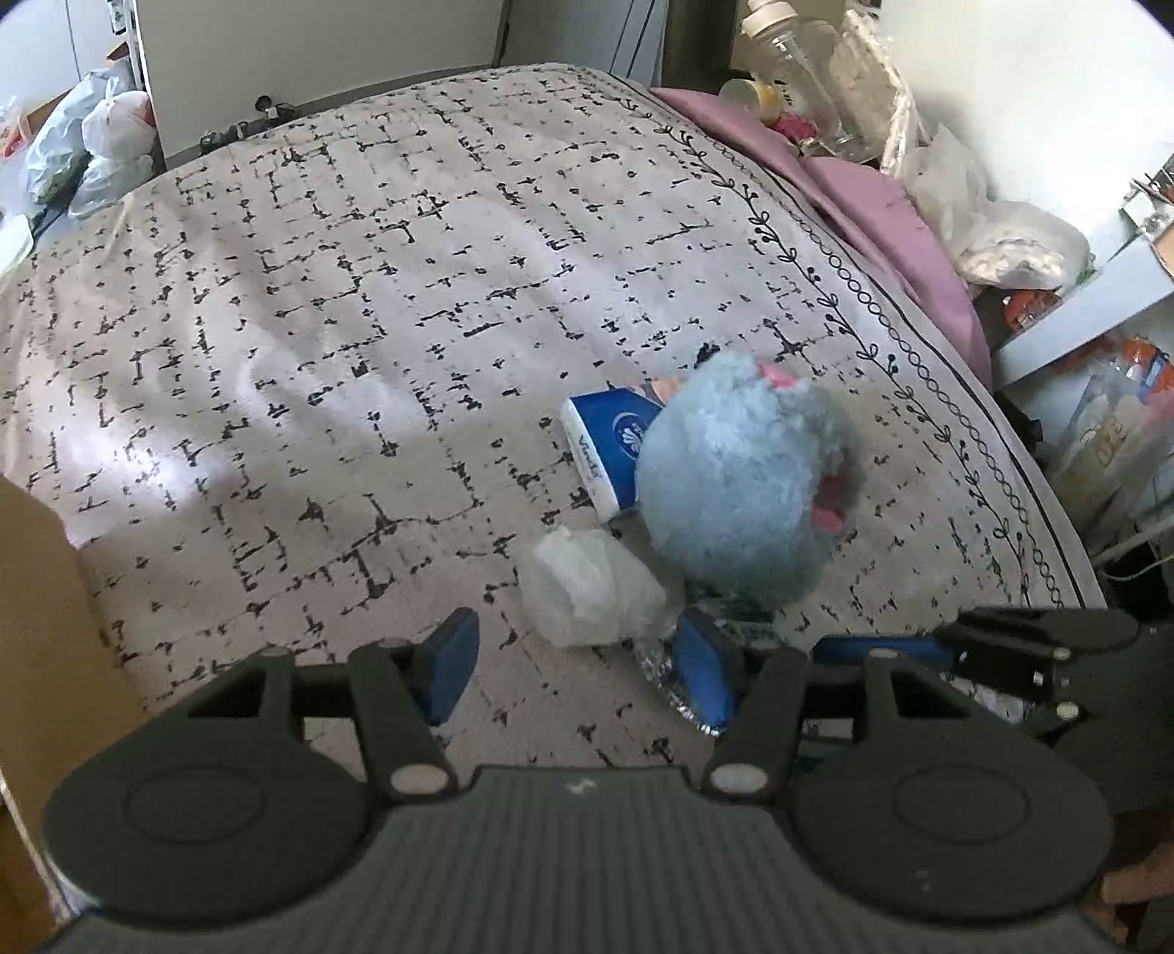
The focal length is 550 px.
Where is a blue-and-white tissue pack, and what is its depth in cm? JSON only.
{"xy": [599, 456], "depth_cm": 21.7}
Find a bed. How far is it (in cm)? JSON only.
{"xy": [308, 309], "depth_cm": 24.6}
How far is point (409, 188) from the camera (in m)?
0.292
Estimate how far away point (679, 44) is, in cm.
43.9
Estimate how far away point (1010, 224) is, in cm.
37.9
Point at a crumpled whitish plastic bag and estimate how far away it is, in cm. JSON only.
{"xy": [587, 587], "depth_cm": 18.2}
